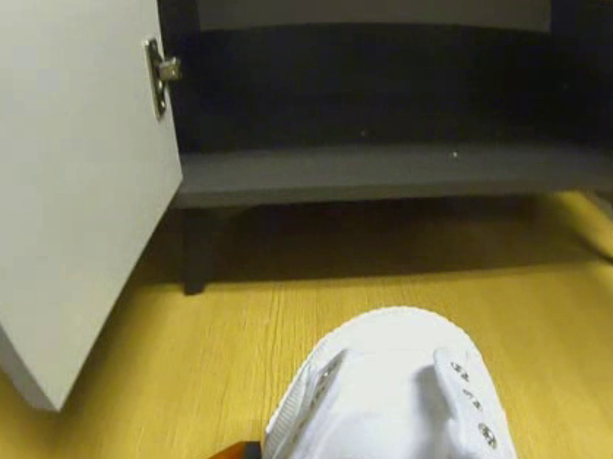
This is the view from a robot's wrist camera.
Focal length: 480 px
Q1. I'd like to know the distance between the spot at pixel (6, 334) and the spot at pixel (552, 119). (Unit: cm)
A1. Roughly 59.4 cm

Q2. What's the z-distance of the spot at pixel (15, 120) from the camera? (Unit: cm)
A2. Roughly 14.6 cm

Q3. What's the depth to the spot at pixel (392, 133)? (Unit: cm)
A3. Roughly 47.4 cm

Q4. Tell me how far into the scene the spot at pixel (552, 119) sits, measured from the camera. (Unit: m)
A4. Roughly 0.514 m

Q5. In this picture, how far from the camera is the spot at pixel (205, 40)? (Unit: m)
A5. Roughly 0.543 m

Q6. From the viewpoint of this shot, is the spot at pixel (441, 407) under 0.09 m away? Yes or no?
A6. No

